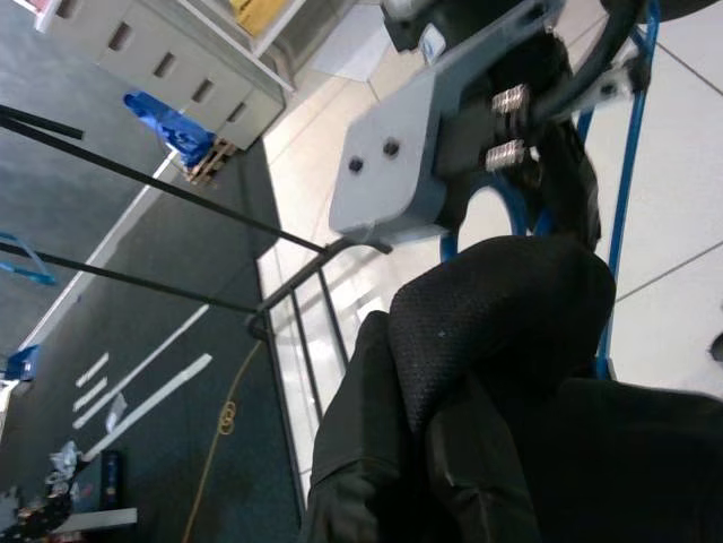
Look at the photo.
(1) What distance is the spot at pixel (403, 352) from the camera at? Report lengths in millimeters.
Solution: 72 mm
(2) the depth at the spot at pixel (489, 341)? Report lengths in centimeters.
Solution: 7.3 cm
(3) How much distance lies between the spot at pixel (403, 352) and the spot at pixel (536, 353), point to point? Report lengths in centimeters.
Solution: 3.5 cm
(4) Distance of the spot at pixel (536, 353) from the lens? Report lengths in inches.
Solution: 3.6 in
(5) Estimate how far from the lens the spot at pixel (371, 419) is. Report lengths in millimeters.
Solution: 65 mm
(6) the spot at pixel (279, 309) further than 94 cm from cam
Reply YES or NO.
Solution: YES
